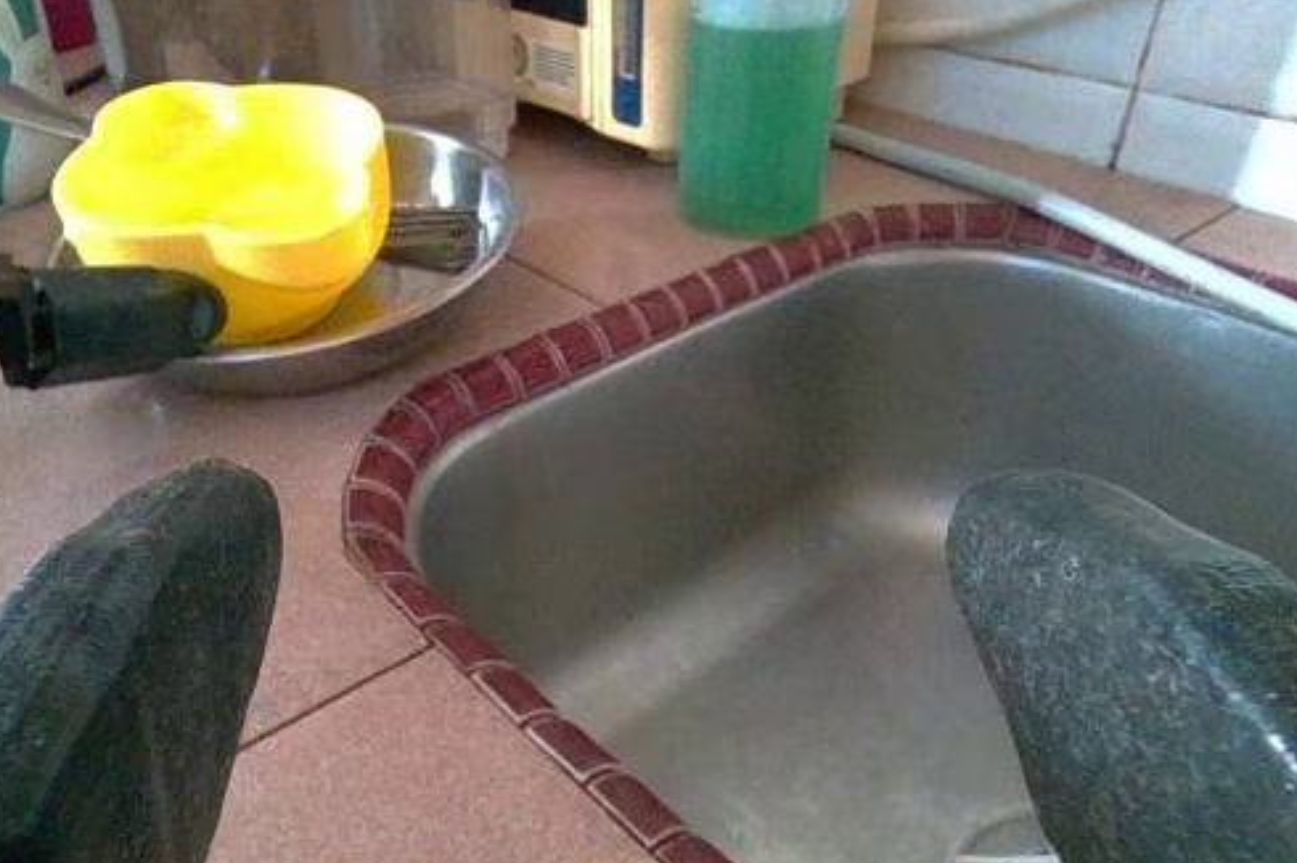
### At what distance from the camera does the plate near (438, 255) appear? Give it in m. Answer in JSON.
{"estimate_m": 0.358}

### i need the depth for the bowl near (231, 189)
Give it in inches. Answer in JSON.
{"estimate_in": 13.7}

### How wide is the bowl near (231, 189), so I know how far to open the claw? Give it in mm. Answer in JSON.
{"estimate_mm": 100}

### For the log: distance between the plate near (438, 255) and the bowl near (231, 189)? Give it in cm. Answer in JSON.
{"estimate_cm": 7.1}

